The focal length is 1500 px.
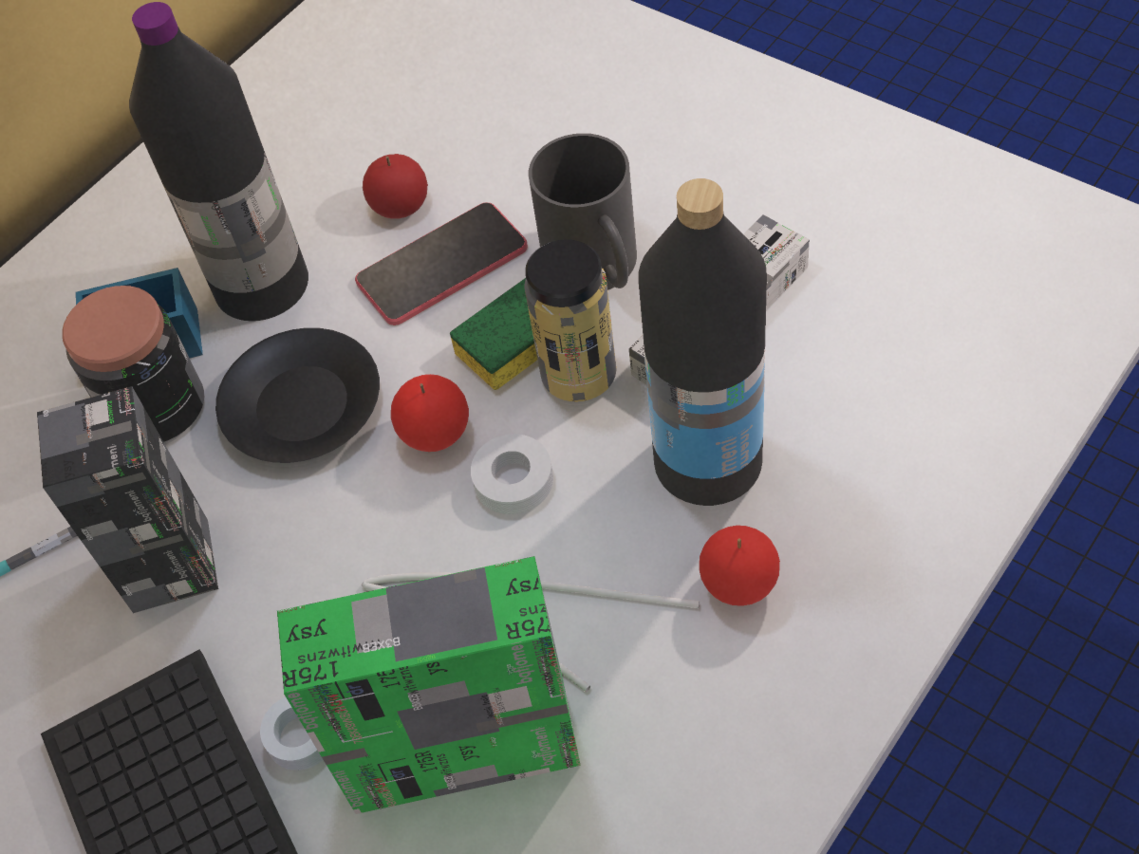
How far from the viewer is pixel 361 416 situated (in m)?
1.255

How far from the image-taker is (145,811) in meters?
1.076

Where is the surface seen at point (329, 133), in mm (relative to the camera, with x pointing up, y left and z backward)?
(289, 236, -1474)

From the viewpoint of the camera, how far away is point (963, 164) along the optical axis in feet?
4.503

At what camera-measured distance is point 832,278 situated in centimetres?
131.1

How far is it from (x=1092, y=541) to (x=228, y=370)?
3.775ft

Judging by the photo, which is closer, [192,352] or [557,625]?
[557,625]

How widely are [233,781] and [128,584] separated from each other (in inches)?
7.12

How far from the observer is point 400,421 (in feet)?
3.974

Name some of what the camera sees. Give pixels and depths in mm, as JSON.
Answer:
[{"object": "phone", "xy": [440, 263], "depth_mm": 1353}, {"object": "mug", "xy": [584, 181], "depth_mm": 1327}]

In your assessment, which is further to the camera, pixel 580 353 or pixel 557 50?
pixel 557 50

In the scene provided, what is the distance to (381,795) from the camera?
1055mm

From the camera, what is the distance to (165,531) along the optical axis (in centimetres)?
111.0

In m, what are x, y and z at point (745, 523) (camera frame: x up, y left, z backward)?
(-0.076, -0.139, -1.180)

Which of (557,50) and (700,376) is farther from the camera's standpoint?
(557,50)

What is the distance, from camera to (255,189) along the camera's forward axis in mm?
1235

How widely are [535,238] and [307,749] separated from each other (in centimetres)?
52.1

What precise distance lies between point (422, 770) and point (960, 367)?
21.87 inches
